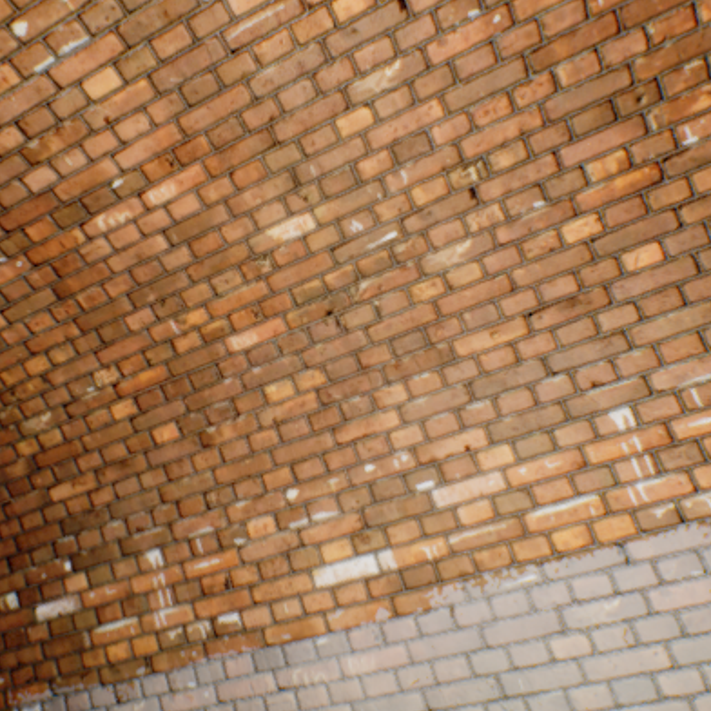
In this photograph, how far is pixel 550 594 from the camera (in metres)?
2.45

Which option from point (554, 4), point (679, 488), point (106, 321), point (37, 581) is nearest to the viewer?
point (554, 4)

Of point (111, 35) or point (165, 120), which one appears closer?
point (111, 35)

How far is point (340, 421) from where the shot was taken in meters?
2.62

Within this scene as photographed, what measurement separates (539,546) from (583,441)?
45cm

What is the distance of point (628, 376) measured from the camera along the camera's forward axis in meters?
2.39

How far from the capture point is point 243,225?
93.9 inches

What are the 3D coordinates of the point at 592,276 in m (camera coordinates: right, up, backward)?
(0.91, 0.32, -2.38)

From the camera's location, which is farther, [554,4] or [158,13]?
[554,4]

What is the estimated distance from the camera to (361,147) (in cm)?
224

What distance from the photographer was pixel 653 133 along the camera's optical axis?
2.21 m

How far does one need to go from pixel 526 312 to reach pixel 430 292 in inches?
15.2

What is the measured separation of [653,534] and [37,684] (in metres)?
3.01

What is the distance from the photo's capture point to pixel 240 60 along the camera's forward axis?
2.01 meters

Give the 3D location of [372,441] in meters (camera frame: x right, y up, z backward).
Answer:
(0.06, -0.37, -2.60)

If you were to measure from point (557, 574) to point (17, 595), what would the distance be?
8.82 ft

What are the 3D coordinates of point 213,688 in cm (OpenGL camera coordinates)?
(-68, -153, -275)

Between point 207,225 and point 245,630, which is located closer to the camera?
point 207,225

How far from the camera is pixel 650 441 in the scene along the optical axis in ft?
7.83

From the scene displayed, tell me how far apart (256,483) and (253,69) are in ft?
5.84

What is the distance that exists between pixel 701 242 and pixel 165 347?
87.5 inches

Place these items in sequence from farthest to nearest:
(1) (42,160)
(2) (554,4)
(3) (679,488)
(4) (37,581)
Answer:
(4) (37,581), (3) (679,488), (1) (42,160), (2) (554,4)

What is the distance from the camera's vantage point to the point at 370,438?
260cm
